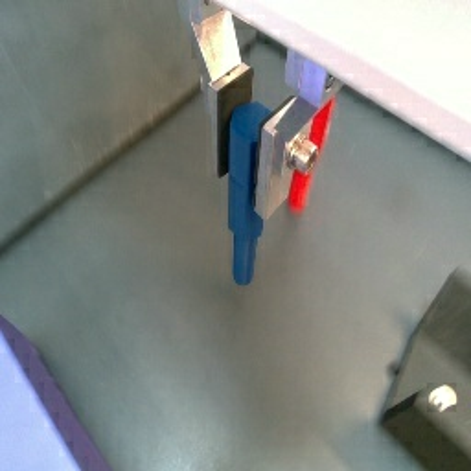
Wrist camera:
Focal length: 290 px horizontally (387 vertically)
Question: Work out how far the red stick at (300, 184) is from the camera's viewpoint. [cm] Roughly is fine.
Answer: Somewhere near 24 centimeters.

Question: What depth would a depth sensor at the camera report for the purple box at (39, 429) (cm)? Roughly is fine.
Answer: About 13 centimeters from the camera.

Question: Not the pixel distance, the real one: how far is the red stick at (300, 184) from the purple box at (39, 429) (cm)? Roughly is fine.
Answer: Estimated: 20 centimeters.

